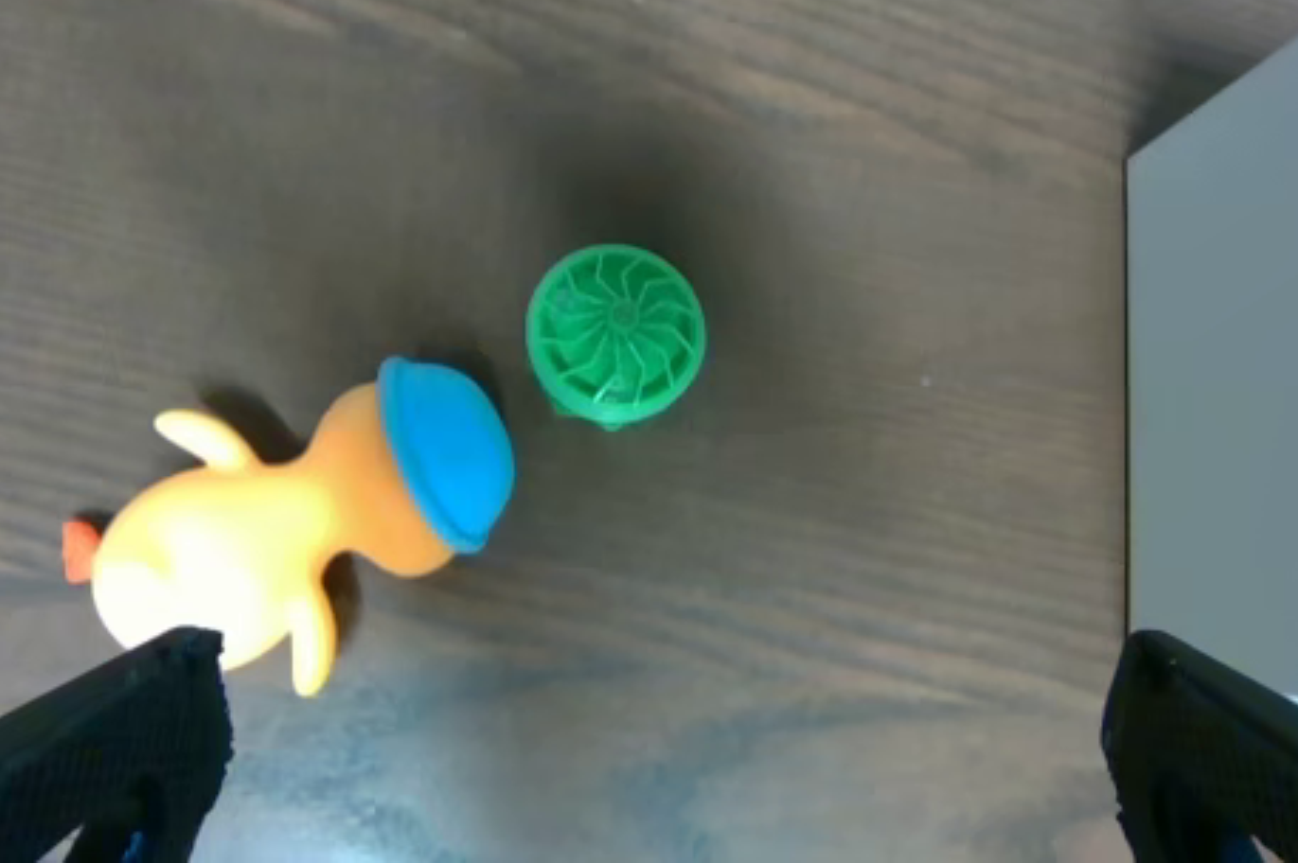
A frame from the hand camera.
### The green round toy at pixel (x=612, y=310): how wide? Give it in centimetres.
5.2 cm.

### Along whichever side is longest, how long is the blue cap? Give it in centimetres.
4.8 cm.

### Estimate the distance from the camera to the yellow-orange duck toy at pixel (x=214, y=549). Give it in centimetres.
21.3 cm.

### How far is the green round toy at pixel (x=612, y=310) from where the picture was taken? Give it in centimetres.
26.3 cm.

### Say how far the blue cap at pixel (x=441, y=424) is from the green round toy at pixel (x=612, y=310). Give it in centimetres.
6.0 cm.

